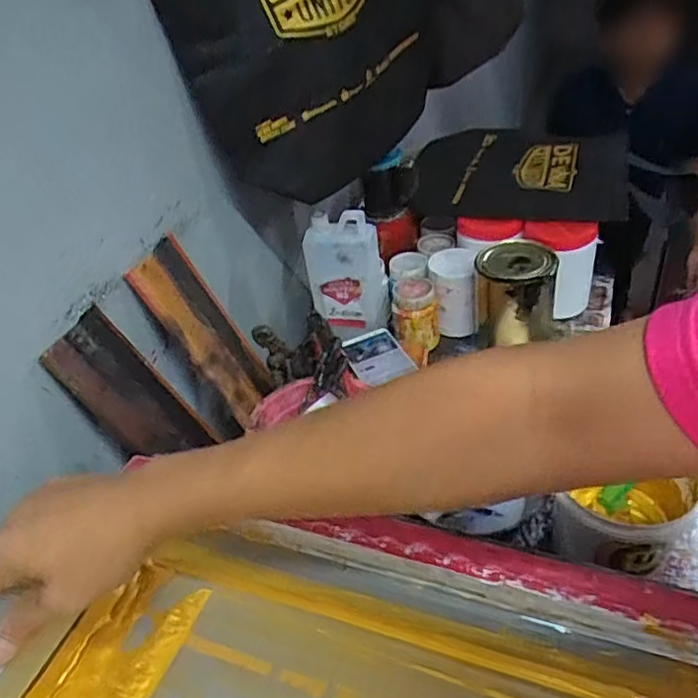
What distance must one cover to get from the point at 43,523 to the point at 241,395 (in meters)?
0.42

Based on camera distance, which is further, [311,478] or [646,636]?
[646,636]

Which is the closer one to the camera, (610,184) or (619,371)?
(619,371)

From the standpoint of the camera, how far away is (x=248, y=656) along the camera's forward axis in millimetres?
432

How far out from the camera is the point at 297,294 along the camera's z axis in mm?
1109

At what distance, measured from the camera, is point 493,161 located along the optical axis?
1.07 meters

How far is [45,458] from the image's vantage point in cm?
62.5

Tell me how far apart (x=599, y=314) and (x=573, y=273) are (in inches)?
3.95

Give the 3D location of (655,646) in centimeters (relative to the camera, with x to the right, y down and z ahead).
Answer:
(20.3, 19.6, 40.5)

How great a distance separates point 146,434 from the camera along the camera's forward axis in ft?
2.10

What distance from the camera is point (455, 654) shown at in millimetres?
420

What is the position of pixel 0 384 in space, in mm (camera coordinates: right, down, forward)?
(-317, 32, 558)

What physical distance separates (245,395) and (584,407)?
558 mm

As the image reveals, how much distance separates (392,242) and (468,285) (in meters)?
0.16

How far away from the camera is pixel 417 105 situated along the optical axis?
102.9 cm

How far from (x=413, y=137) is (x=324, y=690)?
0.95m

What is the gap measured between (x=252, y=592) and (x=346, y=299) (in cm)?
50.1

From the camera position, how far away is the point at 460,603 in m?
0.45

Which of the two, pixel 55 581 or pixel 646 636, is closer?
pixel 55 581

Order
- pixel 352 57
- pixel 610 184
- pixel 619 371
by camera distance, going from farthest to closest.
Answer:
pixel 610 184
pixel 352 57
pixel 619 371

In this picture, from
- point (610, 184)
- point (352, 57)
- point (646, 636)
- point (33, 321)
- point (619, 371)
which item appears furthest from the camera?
point (610, 184)

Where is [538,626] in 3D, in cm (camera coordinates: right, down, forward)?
(13.2, 19.3, 42.8)

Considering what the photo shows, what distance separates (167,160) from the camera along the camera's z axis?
74.4 centimetres
